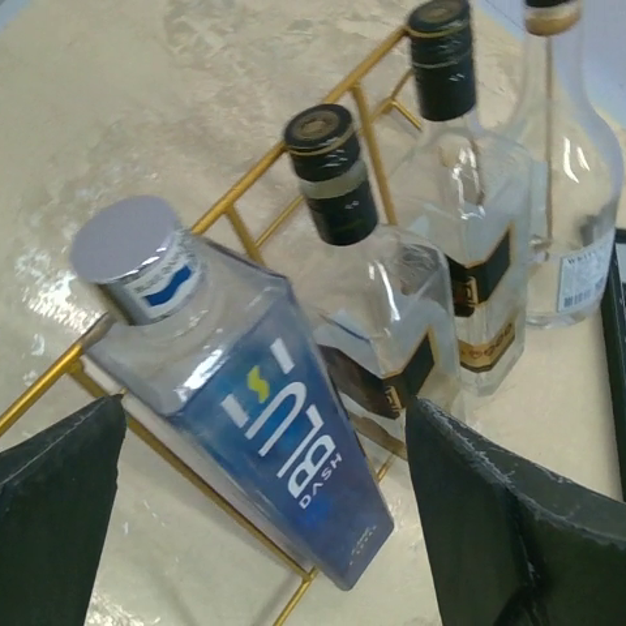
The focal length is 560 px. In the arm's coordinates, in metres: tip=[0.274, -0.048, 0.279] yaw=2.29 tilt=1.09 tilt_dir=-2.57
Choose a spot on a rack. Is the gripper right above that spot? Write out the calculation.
Rack: pixel (68, 365)
Going straight down, the gripper lands at: (237, 417)
Gap right in the picture ≈ -0.055 m
Gap up in the picture ≈ 0.018 m
Picture right, in the arm's axes = (cos(yaw), sin(yaw)) = (cos(2.29), sin(2.29)) = (-0.659, 0.752)
Picture up, in the arm's axes = (-sin(yaw), cos(yaw)) = (-0.752, -0.659)
Move = gap right × picture right + gap up × picture up = -0.055 × (-0.659, 0.752) + 0.018 × (-0.752, -0.659) = (0.023, -0.053) m
Goal = tip + move = (0.274, -0.048) + (0.023, -0.053) = (0.297, -0.101) m
Distance to move = √(0.023² + (-0.053)²) = 0.058 m
Lined up (within 0.02 m)? 0.058 ≥ 0.02, so no
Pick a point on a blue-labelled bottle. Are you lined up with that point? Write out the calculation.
Blue-labelled bottle: pixel (206, 348)
Going straight down, the gripper lands at: (237, 417)
Gap right in the picture ≈ -0.012 m
Gap up in the picture ≈ 0.020 m
Picture right, in the arm's axes = (cos(yaw), sin(yaw)) = (cos(2.29), sin(2.29)) = (-0.659, 0.752)
Picture up, in the arm's axes = (-sin(yaw), cos(yaw)) = (-0.752, -0.659)
Move = gap right × picture right + gap up × picture up = -0.012 × (-0.659, 0.752) + 0.020 × (-0.752, -0.659) = (-0.007, -0.022) m
Goal = tip + move = (0.274, -0.048) + (-0.007, -0.022) = (0.267, -0.070) m
Distance to move = √((-0.007)² + (-0.022)²) = 0.023 m
Lined up (within 0.02 m)? 0.023 ≥ 0.02, so no
